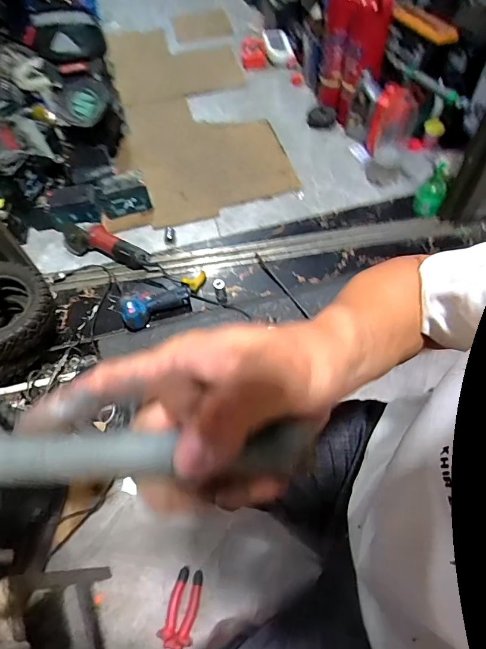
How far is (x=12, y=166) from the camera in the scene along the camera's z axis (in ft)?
3.80

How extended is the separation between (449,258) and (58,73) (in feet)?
4.67

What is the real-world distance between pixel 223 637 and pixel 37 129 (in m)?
1.51

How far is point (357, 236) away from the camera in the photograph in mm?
1190

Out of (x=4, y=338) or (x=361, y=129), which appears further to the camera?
(x=361, y=129)

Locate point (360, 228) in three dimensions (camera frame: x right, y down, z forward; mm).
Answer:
(363, -298, 1203)

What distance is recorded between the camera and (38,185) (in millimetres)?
1219

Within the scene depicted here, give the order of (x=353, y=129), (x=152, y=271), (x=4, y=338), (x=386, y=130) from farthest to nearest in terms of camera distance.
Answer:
(x=353, y=129)
(x=386, y=130)
(x=152, y=271)
(x=4, y=338)

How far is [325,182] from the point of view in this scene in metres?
1.35

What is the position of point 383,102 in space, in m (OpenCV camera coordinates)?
(0.490, -0.771, 1.349)

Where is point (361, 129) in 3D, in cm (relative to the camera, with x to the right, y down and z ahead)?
(45.9, -75.3, 149.9)

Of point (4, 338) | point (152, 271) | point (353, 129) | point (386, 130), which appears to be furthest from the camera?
point (353, 129)

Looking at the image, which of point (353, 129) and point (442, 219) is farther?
point (353, 129)

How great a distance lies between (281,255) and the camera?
1187mm

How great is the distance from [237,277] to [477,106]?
2.741 ft

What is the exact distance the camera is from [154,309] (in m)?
1.06

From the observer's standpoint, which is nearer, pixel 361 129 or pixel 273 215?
pixel 273 215

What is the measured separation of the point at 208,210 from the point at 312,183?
0.38 metres

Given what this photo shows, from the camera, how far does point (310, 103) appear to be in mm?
1718

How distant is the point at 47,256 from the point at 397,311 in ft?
3.85

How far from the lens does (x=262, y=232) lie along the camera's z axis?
4.057 ft

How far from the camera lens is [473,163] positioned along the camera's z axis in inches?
40.74

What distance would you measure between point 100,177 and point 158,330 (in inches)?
23.80
